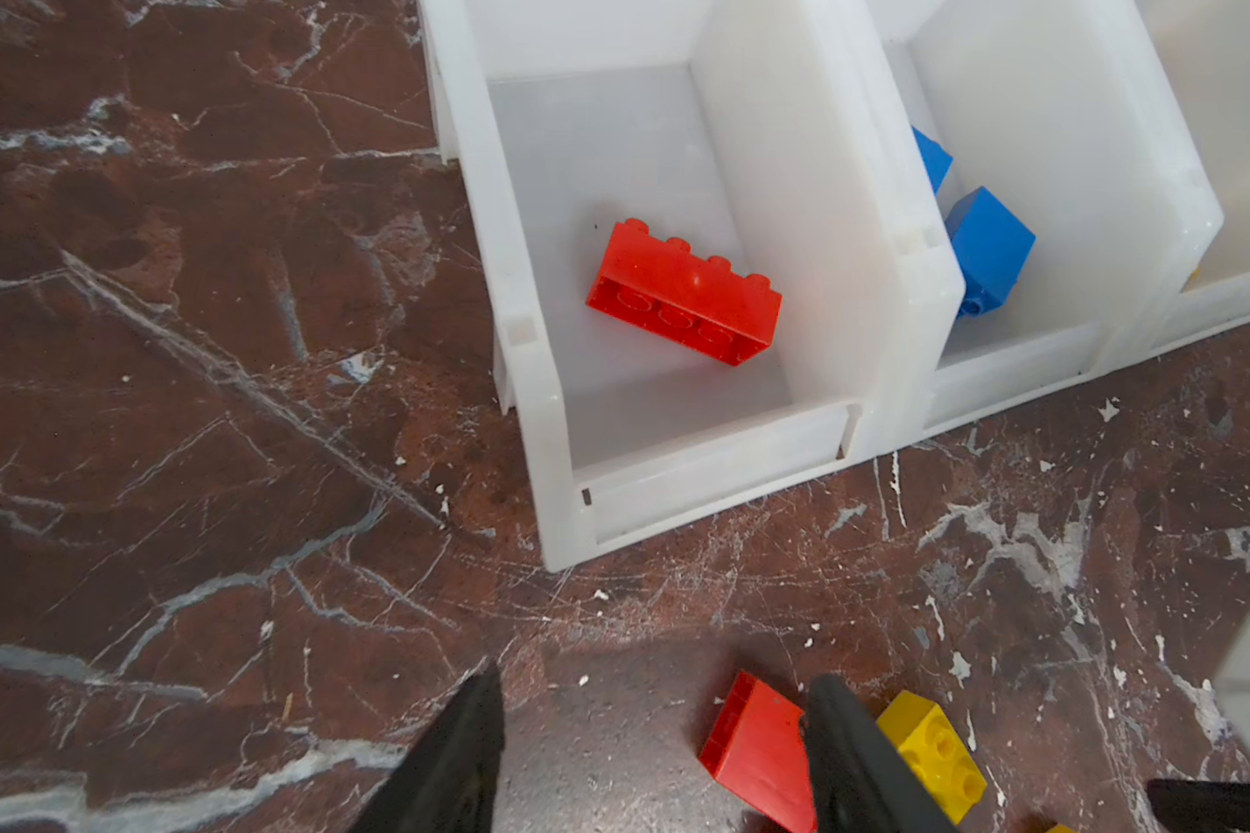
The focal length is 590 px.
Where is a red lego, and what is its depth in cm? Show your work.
Position in the image: (685, 292)
Opposite edges: (603, 259), (775, 330)
Size in pixels = sqrt((775 - 603)^2 + (330 - 259)^2) = 186 px
Real size ≈ 6.3 cm
Distance from the camera = focal length * real size / size in pixels = 590 * 6.3 / 186 = 20.0 cm
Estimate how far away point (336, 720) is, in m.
0.178
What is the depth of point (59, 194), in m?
0.187
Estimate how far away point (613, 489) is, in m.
0.169
